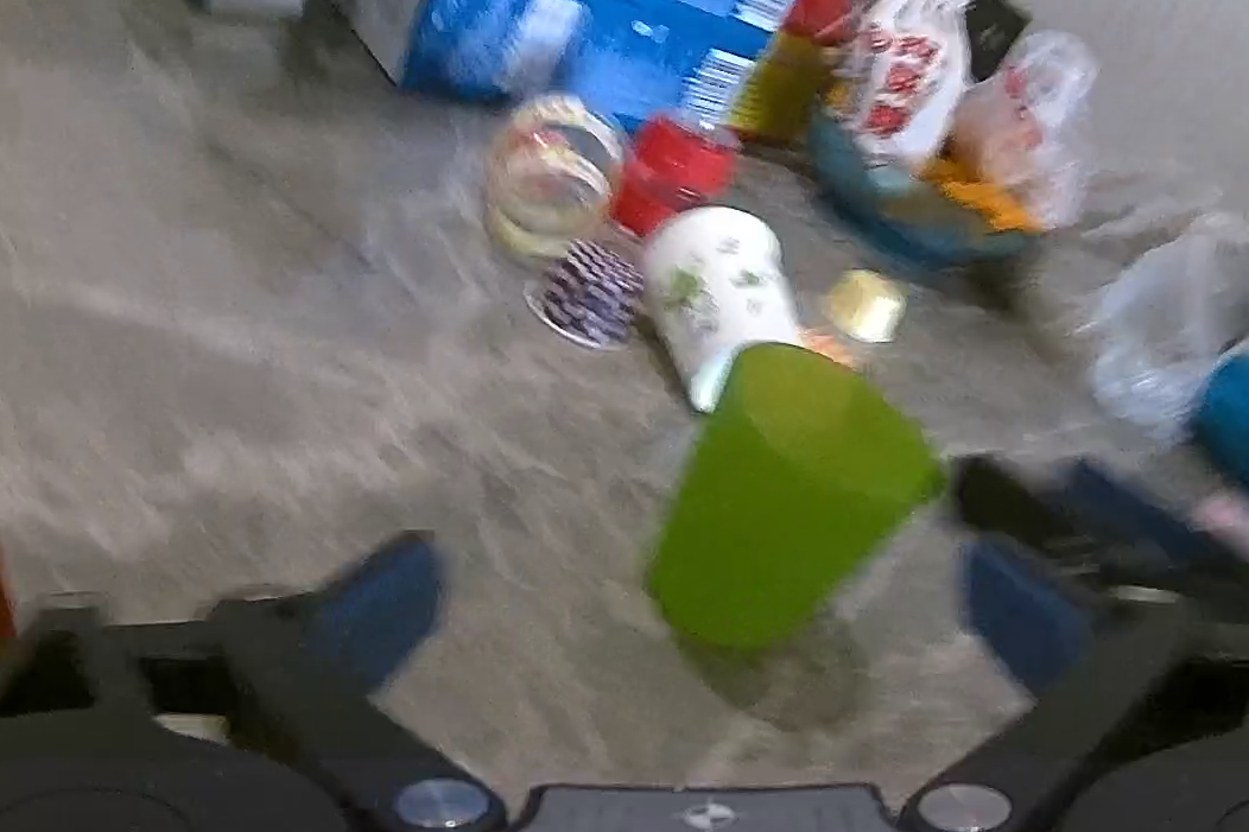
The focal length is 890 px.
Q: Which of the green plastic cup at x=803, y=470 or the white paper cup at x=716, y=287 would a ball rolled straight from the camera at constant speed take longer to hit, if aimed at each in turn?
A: The white paper cup
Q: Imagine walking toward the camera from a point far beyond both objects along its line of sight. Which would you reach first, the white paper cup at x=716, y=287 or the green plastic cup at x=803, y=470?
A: The white paper cup
